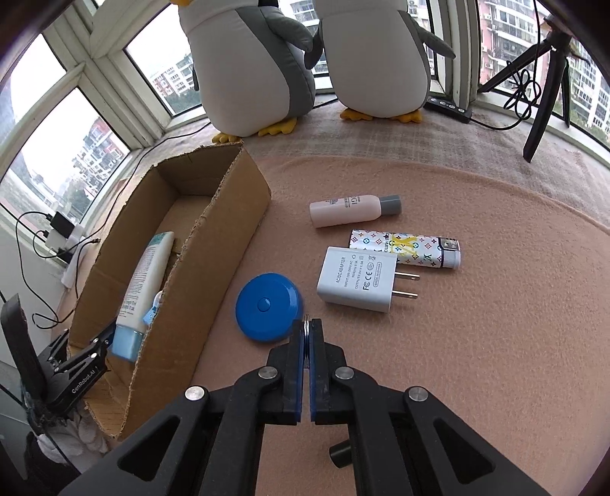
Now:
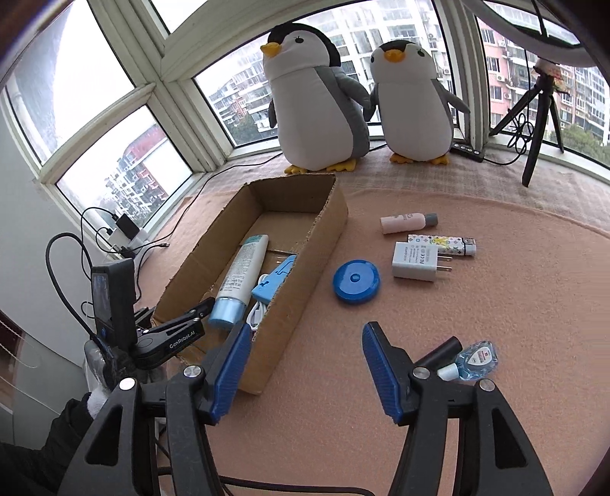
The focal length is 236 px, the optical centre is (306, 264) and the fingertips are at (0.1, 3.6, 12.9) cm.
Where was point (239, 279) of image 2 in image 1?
[133, 300]
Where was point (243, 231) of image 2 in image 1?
[153, 227]
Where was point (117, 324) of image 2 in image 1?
[21, 370]
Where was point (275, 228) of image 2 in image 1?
[184, 221]
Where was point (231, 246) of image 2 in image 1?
[140, 247]
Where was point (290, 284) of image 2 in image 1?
[167, 315]
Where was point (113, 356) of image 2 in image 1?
[30, 406]
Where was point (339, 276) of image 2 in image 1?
[243, 300]
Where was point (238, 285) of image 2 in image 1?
[132, 310]
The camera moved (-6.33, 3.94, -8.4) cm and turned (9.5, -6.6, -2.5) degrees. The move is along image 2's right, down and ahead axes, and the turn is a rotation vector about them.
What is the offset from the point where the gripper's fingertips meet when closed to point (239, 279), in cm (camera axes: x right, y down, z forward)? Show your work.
In image 1: (133, 300)
Lens distortion: too large to triangulate
Depth ≈ 26.8 cm
Right of the camera ≈ -7.8 cm
Down from the camera ≈ 1.7 cm
Offset = (right, down, depth) - fingertips = (-7.8, 1.7, 26.8) - (0.1, 3.6, 12.9) = (-7.9, -1.9, 13.9) cm
Between the fingers? no
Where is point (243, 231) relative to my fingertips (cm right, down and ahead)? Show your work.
In image 1: (153, 227)
Lens distortion: too large to triangulate
Depth ≈ 36.2 cm
Right of the camera ≈ -10.1 cm
Down from the camera ≈ -5.3 cm
Offset = (right, down, depth) - fingertips = (-10.1, -5.3, 36.2) - (0.1, 3.6, 12.9) = (-10.2, -8.9, 23.3) cm
Between the fingers? no
